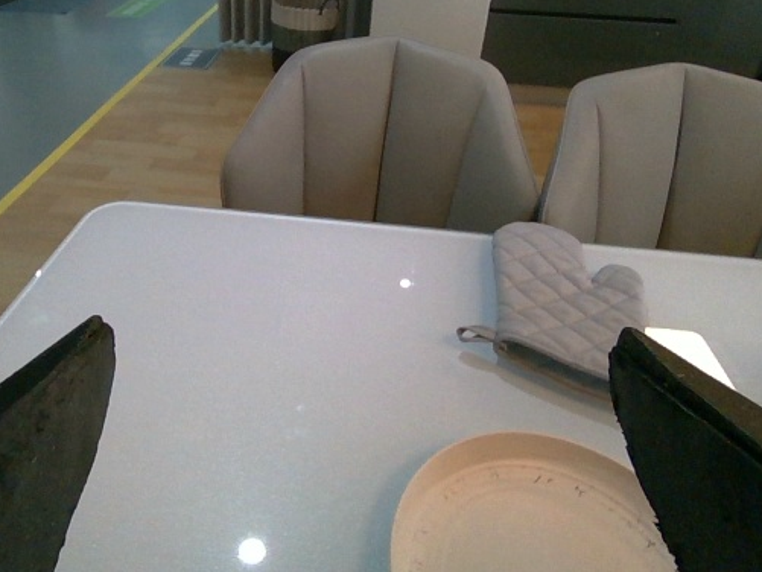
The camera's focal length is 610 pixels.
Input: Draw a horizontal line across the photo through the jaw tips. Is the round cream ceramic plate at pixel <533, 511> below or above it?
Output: below
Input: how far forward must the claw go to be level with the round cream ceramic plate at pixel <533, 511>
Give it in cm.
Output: 19.1
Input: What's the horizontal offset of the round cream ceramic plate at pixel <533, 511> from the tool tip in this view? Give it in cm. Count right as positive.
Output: 15.6
